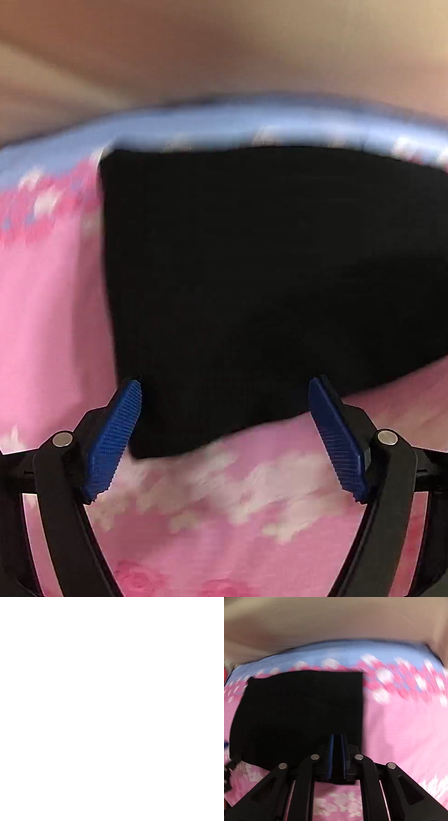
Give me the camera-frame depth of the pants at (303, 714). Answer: 191 millimetres
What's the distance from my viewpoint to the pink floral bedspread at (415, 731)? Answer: 155 millimetres
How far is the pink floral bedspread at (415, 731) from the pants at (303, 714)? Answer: 214 millimetres
